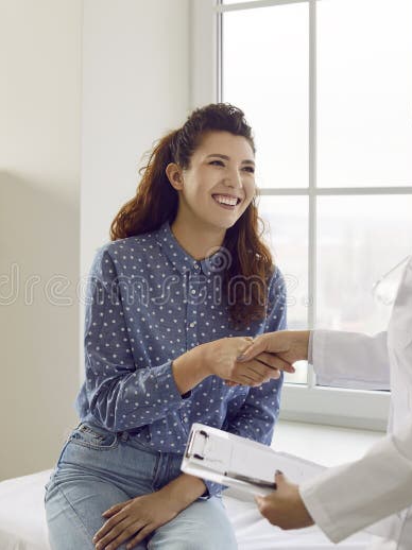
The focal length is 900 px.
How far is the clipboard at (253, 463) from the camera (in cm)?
138.6
